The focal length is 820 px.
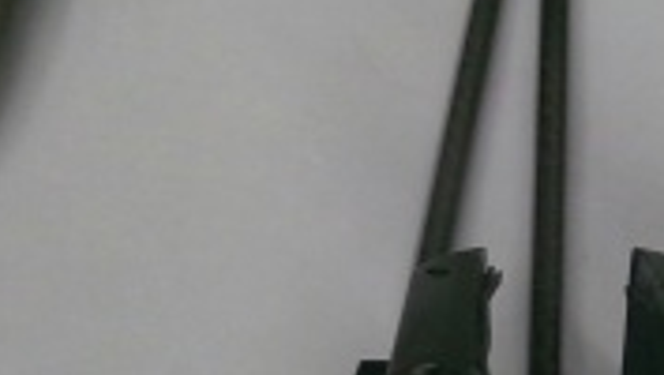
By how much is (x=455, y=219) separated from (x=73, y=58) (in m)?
0.084

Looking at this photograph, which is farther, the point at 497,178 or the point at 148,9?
the point at 148,9

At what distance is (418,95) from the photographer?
0.151m

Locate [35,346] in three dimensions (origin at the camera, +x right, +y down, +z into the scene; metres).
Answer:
(-0.047, 0.026, 0.141)

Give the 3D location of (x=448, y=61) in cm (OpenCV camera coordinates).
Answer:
(2.2, -2.3, 15.4)

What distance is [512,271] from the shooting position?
0.130 metres

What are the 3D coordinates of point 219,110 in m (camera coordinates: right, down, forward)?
(-0.020, -0.014, 0.158)

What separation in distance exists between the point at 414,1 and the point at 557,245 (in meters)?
0.060

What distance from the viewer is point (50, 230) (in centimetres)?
15.2

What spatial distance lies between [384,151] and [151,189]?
0.042 meters

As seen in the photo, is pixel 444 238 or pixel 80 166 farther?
pixel 80 166

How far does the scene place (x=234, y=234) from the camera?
14.4cm

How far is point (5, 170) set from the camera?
0.528ft

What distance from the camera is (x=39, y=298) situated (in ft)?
0.477

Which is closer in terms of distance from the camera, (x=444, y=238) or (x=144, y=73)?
(x=444, y=238)

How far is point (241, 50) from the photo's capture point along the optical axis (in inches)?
6.49

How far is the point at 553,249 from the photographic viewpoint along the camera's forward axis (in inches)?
5.05

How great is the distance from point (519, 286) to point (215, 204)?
0.180 feet

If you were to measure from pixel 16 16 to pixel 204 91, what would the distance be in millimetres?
46

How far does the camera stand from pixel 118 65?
16.9 cm

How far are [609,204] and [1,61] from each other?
121 millimetres
